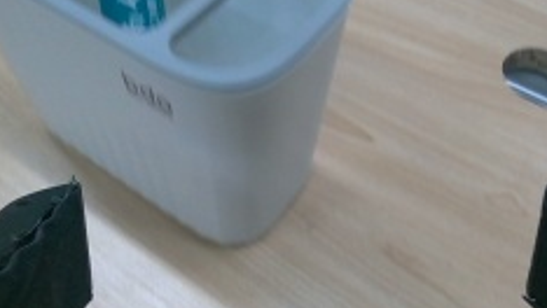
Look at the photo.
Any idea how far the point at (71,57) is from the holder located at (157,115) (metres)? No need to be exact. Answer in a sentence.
distance from the point at (71,57) to the holder located at (157,115) is roughly 0.04 m
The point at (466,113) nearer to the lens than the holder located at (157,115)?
no
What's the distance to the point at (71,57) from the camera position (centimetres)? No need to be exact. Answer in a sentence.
From the viewpoint of this photo, the point at (71,57) is 17 cm away.
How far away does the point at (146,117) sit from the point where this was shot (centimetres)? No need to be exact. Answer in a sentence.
Looking through the camera, the point at (146,117) is about 18 cm away.
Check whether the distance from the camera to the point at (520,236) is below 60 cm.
yes
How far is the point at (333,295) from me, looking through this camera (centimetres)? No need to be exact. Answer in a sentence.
The camera sees the point at (333,295) at a depth of 22 cm.
